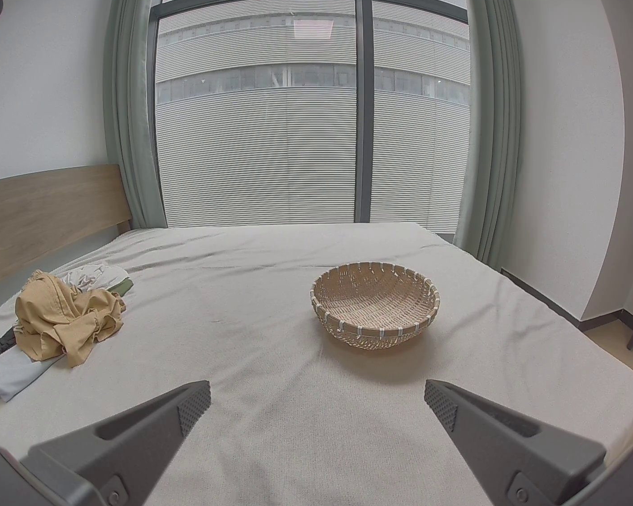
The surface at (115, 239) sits 1.17 meters from the camera.
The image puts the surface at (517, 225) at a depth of 1.32 meters.
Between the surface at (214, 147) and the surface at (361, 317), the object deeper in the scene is the surface at (214, 147).
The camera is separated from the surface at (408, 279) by 0.56 meters.
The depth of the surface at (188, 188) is 1.46 meters.
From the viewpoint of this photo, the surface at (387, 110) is 1.30 meters away.
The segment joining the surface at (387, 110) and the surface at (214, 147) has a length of 1.13 meters.
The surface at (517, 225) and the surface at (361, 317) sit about 1.58 meters from each other.
